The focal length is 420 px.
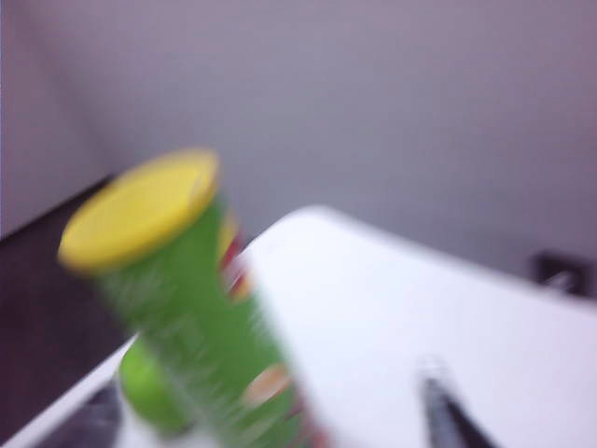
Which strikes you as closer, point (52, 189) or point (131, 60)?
point (131, 60)

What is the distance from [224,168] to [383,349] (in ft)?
4.139

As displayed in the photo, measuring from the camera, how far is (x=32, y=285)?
214.3cm

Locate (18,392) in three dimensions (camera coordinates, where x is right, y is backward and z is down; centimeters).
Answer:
(-102.1, -151.3, 60.7)

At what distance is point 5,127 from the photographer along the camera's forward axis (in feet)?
7.308

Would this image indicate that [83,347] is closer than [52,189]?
Yes

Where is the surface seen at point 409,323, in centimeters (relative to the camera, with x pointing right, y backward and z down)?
(8.9, -35.9, 8.5)

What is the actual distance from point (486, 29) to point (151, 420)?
0.631 m

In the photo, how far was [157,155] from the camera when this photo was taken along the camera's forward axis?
2035mm

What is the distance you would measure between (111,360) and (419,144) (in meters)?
0.630

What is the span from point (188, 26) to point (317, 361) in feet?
3.482

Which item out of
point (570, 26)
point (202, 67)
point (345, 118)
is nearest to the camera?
point (570, 26)

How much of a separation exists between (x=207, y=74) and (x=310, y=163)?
414 millimetres

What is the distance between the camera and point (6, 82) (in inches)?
84.97

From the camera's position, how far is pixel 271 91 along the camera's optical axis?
41.23 inches

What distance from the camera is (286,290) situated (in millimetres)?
450

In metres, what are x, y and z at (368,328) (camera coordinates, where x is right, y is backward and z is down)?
(0.057, -0.370, 0.092)

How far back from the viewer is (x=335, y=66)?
852 mm

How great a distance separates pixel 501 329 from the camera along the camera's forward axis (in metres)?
0.326

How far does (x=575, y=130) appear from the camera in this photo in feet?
1.948

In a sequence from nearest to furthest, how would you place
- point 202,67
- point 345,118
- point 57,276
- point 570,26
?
point 570,26 → point 345,118 → point 202,67 → point 57,276

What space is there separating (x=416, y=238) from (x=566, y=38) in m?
0.512

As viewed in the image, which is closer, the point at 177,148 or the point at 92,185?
the point at 177,148
